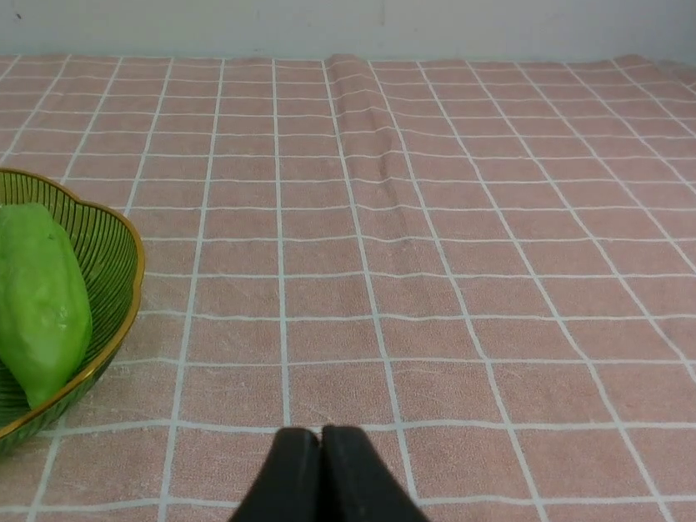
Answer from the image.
(1) In this image, is the point at (265, 208) over 0.23 m away from the camera?
Solution: Yes.
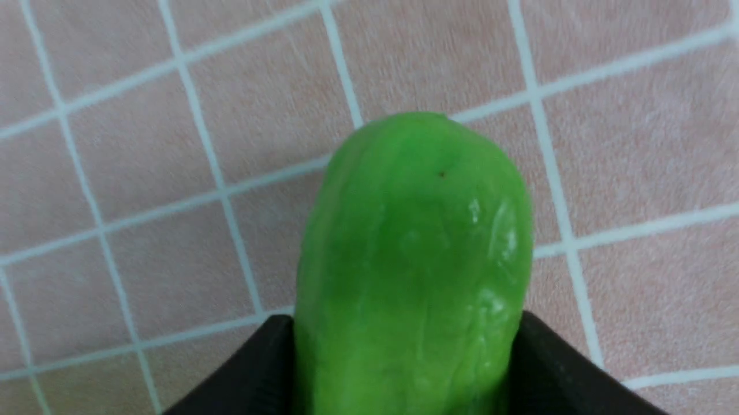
(2) In this image, is the point at (73, 211) over 0.2 m away from the camera?
Solution: No.
